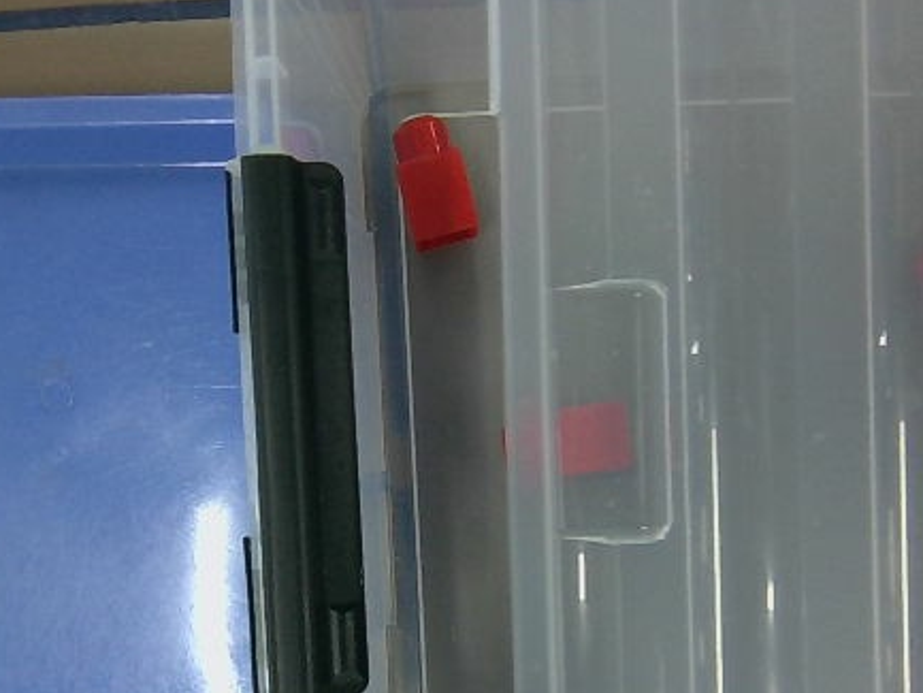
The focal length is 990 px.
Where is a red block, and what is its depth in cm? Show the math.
Pixel: (433, 180)
Edge pixels: (420, 118), (447, 243)
Span in the image = √((447 - 420)² + (243 - 118)²) = 128 px
Real span ≈ 5.9 cm
Distance from the camera = focal length · real span / span in the image = 990 · 5.9 / 128 = 45.6 cm
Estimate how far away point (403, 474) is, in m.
0.488
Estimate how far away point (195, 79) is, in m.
0.491
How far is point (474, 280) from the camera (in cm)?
48.7
